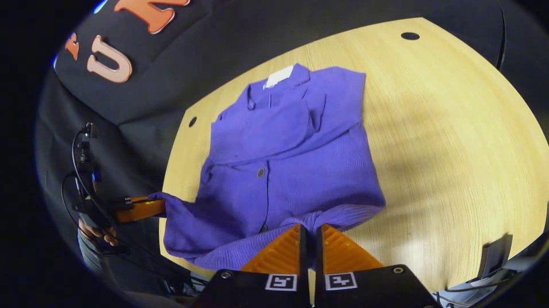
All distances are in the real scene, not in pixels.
<question>distance the point at (165, 131) and the point at (282, 173)</question>
<answer>88.8 cm.</answer>
<question>garment visible?</question>
<answer>Yes.</answer>
<question>How far away does the point at (213, 216) sit from the point where this was shot?</question>
<answer>32.6 cm.</answer>
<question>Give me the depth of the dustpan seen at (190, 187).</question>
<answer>Not visible.</answer>
